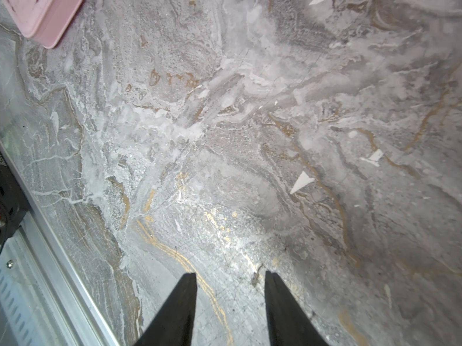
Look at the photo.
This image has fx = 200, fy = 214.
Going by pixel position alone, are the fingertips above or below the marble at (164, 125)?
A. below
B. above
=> A. below
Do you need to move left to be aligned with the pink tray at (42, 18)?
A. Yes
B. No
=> A. Yes
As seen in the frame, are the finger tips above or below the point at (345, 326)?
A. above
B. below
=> A. above
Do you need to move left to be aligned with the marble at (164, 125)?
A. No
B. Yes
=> B. Yes
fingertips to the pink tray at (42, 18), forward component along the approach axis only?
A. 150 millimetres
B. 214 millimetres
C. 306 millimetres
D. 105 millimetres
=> B. 214 millimetres
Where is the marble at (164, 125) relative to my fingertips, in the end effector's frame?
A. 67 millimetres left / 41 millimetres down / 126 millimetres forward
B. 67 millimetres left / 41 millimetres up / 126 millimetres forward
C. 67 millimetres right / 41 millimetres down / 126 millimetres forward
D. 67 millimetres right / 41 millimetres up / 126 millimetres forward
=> B. 67 millimetres left / 41 millimetres up / 126 millimetres forward
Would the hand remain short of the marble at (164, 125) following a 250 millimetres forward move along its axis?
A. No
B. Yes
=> A. No
